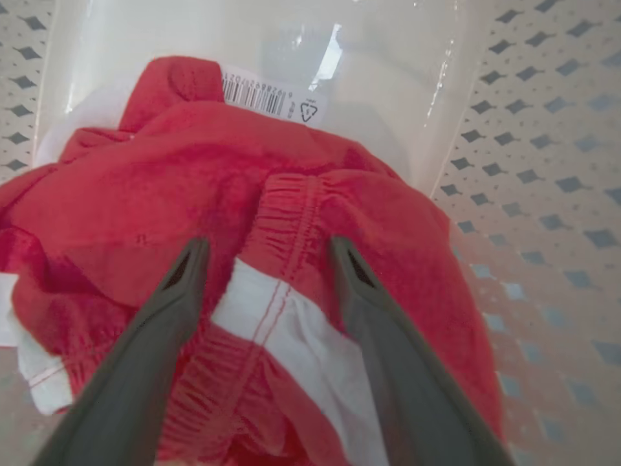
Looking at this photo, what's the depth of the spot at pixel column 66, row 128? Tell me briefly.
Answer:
5.6 inches.
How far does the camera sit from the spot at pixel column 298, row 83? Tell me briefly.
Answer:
Around 5.9 inches.
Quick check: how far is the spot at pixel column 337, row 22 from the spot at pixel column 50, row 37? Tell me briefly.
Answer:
Looks like 5.2 inches.
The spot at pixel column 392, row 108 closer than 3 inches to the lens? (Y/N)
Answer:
N.
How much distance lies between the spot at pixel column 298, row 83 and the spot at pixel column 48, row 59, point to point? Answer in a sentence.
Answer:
I'd say 4.7 inches.
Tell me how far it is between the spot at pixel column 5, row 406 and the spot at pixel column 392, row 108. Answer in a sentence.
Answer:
It's about 8.4 inches.
